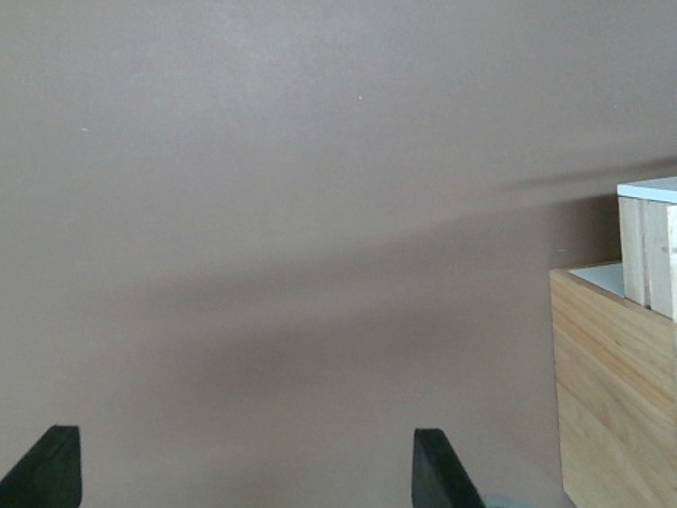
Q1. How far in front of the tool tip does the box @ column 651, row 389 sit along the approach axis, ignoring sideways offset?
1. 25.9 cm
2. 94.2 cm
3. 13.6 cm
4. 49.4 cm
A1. 1.

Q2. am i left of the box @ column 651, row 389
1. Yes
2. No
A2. 1.

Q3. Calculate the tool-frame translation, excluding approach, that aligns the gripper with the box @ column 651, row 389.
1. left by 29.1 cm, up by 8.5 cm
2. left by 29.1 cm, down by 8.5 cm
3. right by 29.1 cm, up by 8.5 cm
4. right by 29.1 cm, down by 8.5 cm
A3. 4.

